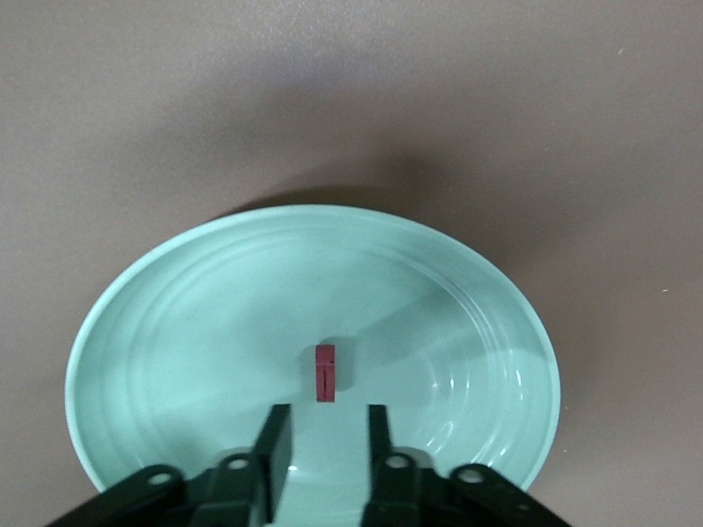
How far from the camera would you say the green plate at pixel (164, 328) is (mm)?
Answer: 171 mm
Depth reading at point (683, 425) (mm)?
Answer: 217 mm
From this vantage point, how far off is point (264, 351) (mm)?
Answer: 181 mm
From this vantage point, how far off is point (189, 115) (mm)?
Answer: 146 mm
